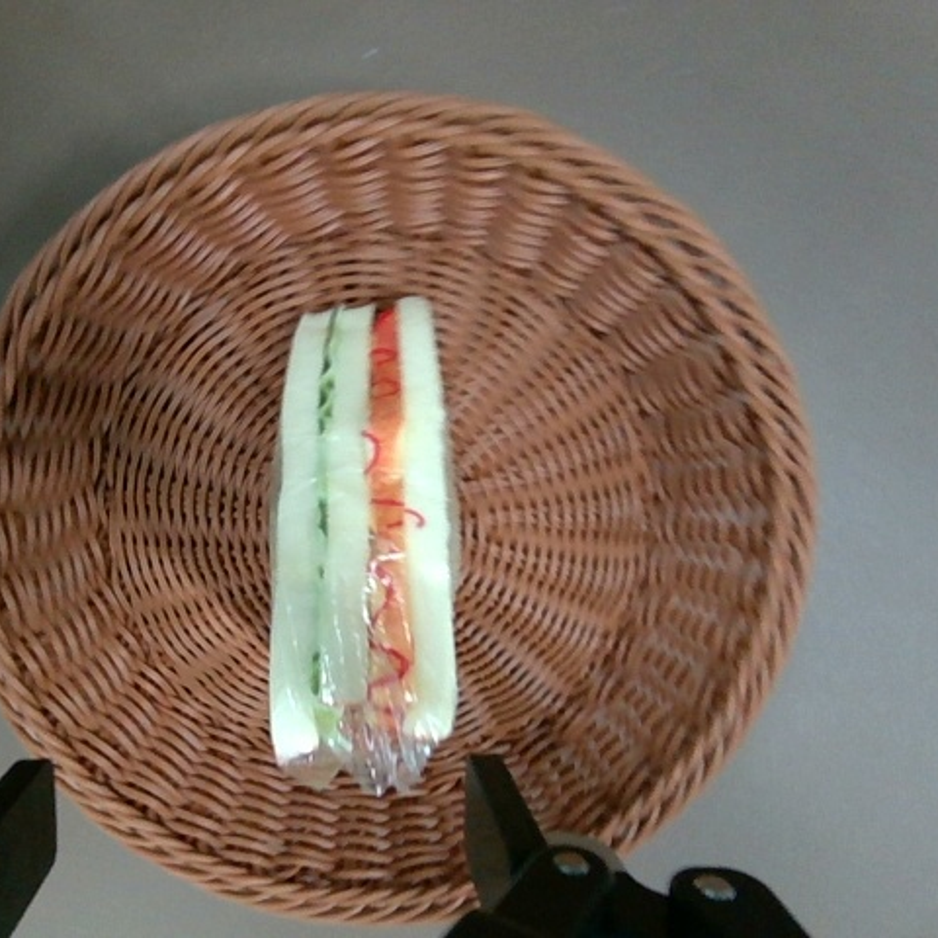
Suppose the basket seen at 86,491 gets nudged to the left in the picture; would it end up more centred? no
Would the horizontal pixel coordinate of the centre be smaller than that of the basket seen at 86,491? no
